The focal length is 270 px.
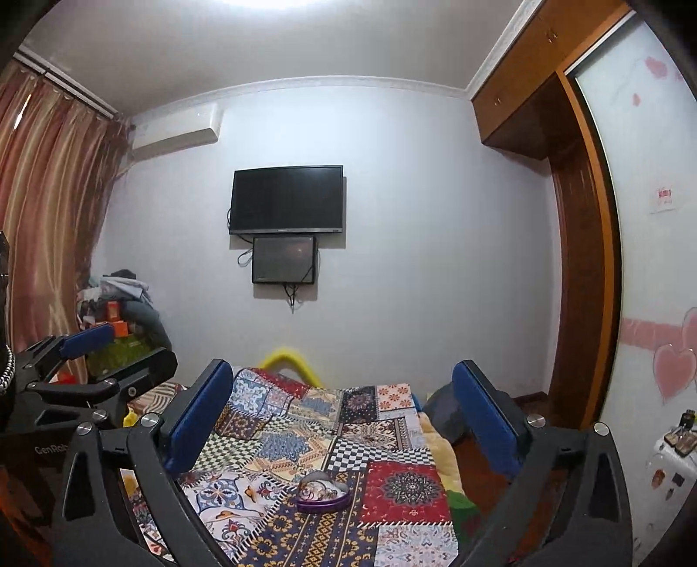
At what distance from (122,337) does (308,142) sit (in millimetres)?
1811

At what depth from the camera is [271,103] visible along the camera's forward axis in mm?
1656

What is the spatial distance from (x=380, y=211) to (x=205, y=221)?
1.201m

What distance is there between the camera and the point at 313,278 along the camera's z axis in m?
1.615

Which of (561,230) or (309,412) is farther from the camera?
(561,230)

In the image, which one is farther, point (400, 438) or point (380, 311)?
point (380, 311)

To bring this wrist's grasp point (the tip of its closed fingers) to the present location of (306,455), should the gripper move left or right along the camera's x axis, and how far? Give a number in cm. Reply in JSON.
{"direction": "left", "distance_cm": 7.9}

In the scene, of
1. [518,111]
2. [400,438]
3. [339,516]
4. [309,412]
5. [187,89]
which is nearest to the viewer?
[339,516]

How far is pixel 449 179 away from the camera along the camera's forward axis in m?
1.657

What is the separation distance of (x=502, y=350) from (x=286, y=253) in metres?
1.658

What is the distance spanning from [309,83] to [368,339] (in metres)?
1.958

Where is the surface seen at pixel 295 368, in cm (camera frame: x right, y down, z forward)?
(-28.3, 50.9, 165.4)

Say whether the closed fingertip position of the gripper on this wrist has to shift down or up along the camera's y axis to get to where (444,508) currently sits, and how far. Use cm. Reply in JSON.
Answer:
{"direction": "down", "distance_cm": 35.2}

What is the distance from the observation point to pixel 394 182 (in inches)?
65.40

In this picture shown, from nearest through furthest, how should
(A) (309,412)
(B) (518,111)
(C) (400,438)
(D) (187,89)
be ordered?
(C) (400,438) < (A) (309,412) < (B) (518,111) < (D) (187,89)

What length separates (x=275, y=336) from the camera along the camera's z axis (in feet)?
5.534

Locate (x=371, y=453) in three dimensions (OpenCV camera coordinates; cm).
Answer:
(7.7, 39.7, 55.8)

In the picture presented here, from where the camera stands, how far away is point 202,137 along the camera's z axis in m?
1.616

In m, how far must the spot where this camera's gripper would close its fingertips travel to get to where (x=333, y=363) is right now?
1.617

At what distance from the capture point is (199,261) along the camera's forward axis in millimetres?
1681

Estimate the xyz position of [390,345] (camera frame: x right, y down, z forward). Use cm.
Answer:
(32.4, 36.4, 167.7)

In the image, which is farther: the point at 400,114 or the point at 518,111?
the point at 400,114

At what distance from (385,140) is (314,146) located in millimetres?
492

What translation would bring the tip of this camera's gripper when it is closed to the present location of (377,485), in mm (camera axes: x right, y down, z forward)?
(73, 352, 295)

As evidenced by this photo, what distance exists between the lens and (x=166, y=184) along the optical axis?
1.673 meters

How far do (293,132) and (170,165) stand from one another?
3.364ft

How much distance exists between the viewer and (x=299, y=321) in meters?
1.684
